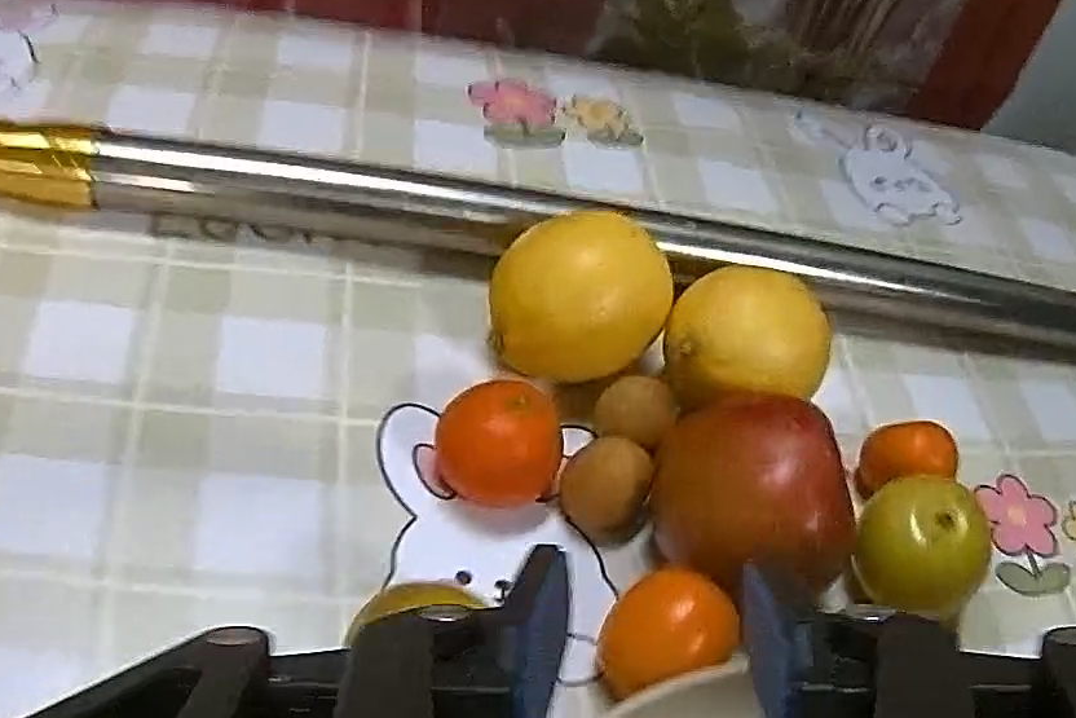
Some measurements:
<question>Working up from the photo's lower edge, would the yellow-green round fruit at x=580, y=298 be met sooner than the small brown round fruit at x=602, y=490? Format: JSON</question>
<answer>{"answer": "no"}</answer>
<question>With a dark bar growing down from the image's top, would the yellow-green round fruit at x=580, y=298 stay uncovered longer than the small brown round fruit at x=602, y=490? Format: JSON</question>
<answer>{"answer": "no"}</answer>
